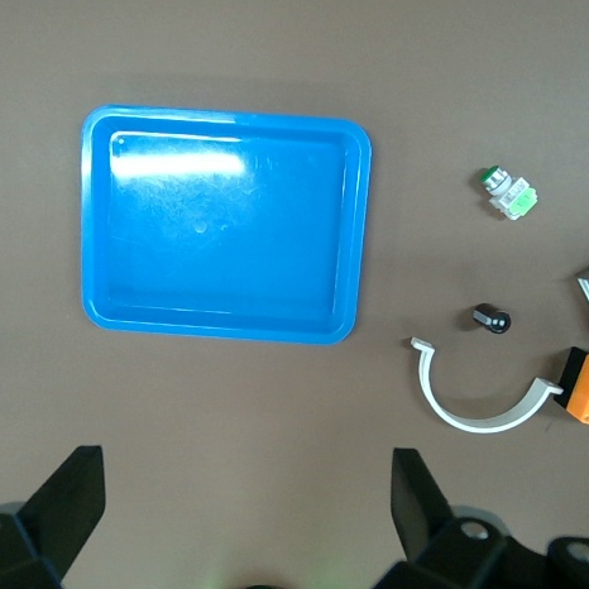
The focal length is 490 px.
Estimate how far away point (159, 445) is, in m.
0.658
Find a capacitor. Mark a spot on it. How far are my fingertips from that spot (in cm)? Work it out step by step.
Where the fingertips would meet: pixel (247, 476), depth: about 16.4 cm
Capacitor: pixel (489, 316), depth: about 57.6 cm
Forward = object depth - fingertip depth = 57.6 - 16.4 = 41.2 cm
Right of the fingertips: about 26.0 cm
Down from the fingertips: about -3.2 cm
Distance = sqrt(forward^2 + right^2 + down^2) = sqrt(41.2^2 + 26.0^2 + (-3.2)^2) = 48.8 cm
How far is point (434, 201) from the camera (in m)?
0.591
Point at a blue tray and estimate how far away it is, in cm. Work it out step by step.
Location: (221, 219)
Edge pixels: (83, 215), (363, 233)
Apparent size = sqrt((363 - 83)^2 + (233 - 215)^2) = 281 px
True size: about 33.3 cm
Distance from the camera = focal length * true size / apparent size = 490 * 33.3 / 281 = 58.1 cm
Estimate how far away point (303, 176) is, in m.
0.588
